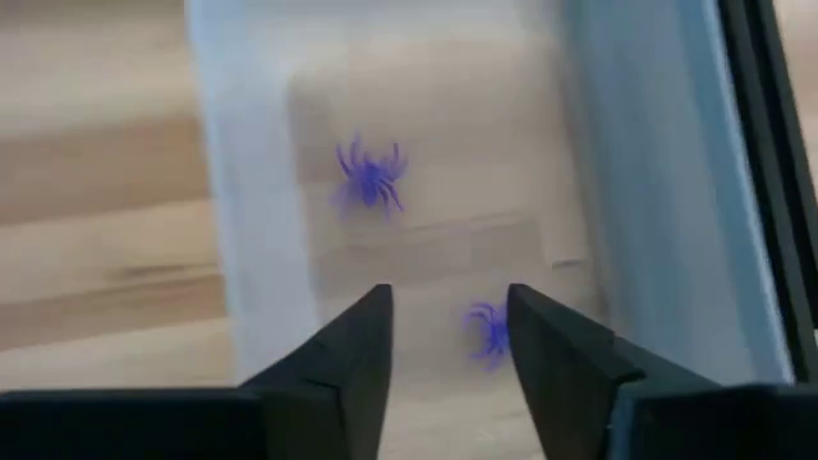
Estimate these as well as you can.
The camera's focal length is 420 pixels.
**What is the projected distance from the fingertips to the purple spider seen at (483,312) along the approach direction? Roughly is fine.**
4 centimeters

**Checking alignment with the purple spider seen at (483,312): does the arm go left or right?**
Right

